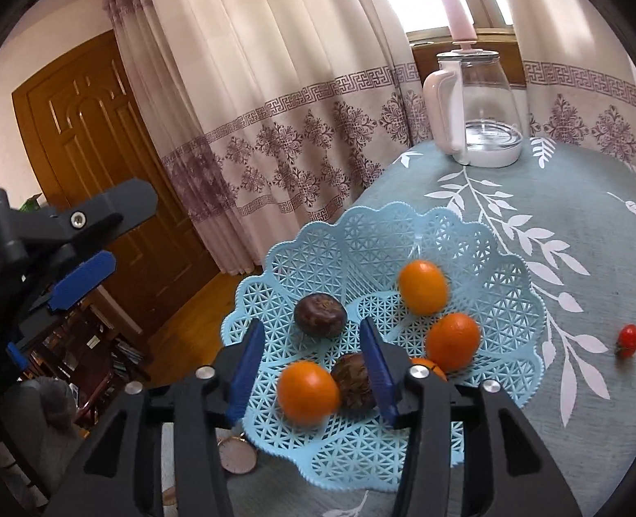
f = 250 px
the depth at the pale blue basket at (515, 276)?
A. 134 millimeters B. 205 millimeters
A.

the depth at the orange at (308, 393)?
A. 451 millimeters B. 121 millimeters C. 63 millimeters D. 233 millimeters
B.

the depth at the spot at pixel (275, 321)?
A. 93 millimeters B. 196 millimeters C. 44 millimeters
B.

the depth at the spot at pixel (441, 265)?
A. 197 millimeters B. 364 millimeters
A.

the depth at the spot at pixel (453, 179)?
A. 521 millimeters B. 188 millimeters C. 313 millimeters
C.

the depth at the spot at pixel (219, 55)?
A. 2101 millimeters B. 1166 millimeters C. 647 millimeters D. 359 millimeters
C.

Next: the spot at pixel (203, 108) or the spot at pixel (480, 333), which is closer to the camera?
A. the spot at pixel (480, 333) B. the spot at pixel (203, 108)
A.

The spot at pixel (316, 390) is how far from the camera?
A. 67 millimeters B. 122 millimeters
B.

